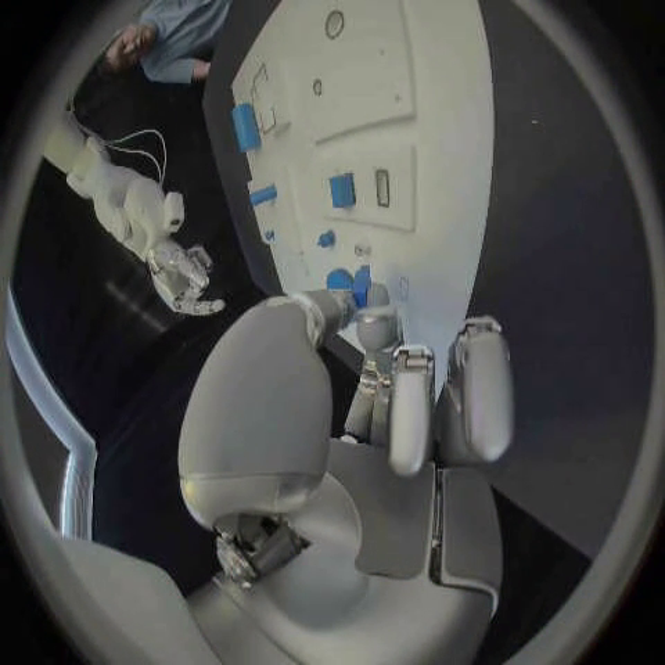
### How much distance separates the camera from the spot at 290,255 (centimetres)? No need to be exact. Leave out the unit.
32

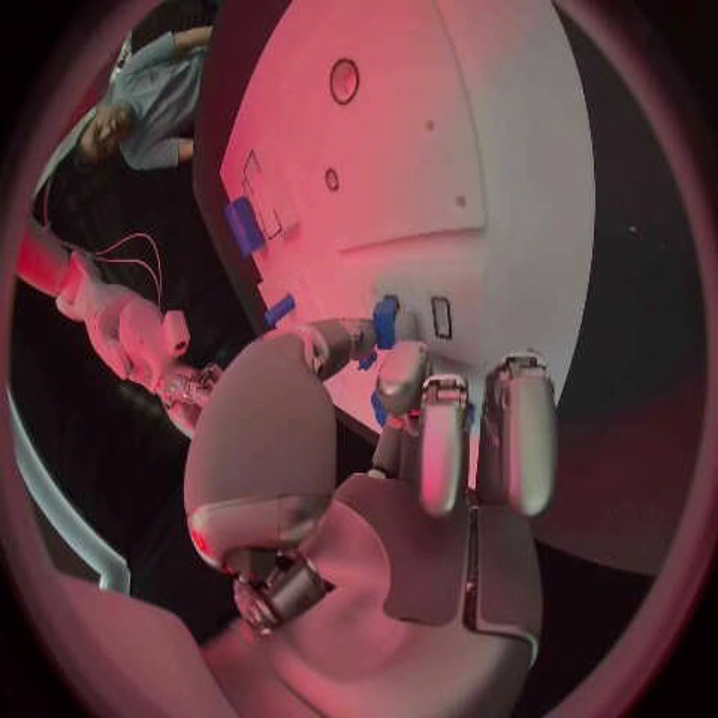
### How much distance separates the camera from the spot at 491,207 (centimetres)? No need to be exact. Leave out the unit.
7

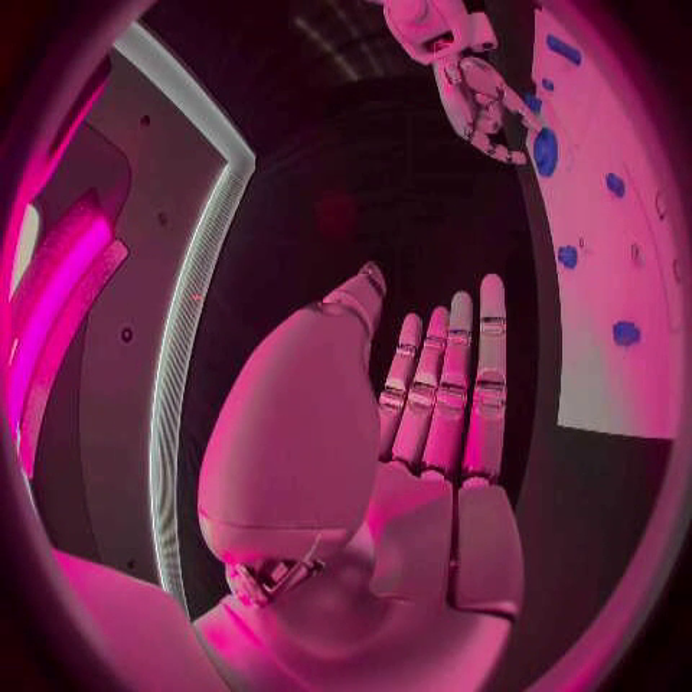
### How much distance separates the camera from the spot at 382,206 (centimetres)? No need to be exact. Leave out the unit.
72

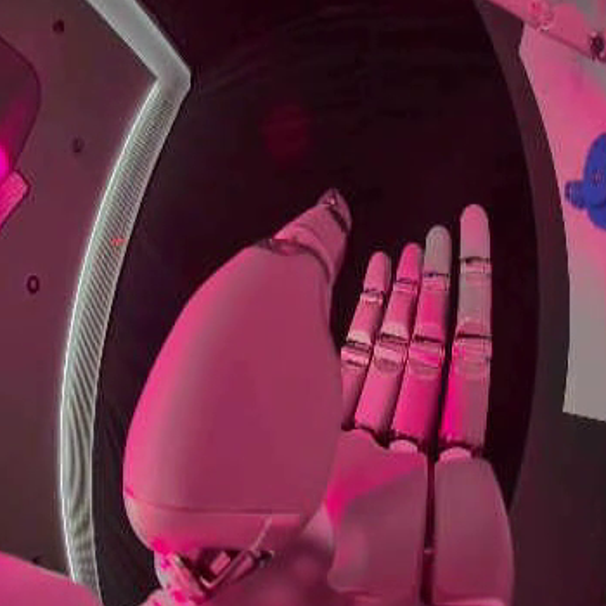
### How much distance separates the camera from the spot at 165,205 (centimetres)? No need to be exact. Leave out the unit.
103

